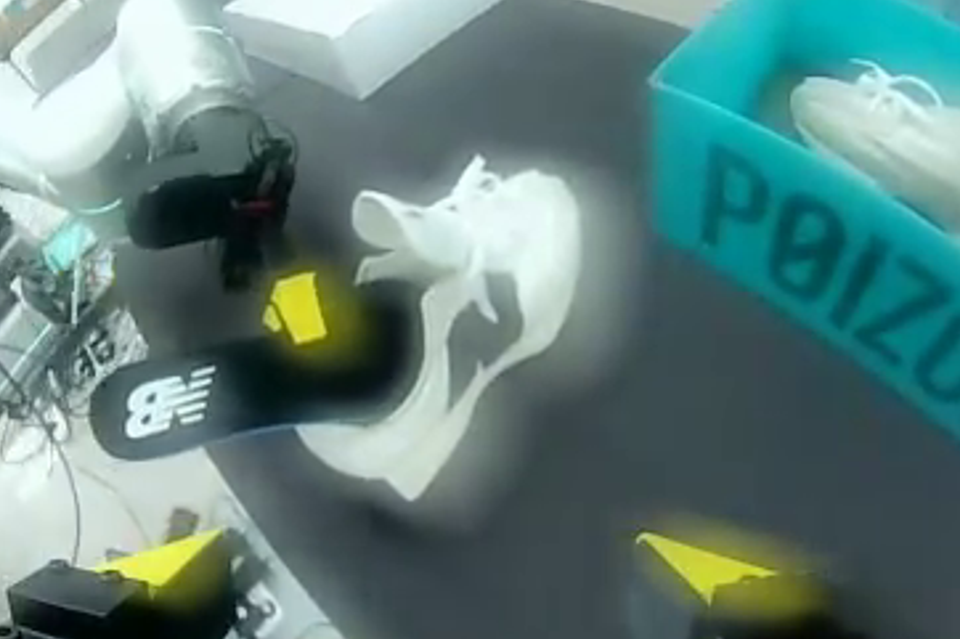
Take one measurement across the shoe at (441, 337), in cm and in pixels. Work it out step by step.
Real size ≈ 24.8 cm
Endpoints: (403, 495), (485, 163)
Size in the image = sqrt((485 - 403)^2 + (495 - 163)^2) = 342 px
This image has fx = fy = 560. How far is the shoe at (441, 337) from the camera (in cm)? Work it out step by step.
Distance from the camera = focal length * real size / size in the image = 560 * 24.8 / 342 = 40.6 cm
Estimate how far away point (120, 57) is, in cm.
37.2
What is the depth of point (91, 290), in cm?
186.4
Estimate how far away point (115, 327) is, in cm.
180.5
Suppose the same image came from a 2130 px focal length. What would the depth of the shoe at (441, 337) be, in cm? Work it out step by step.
Distance from the camera = focal length * real size / size in the image = 2130 * 24.8 / 342 = 154.5 cm
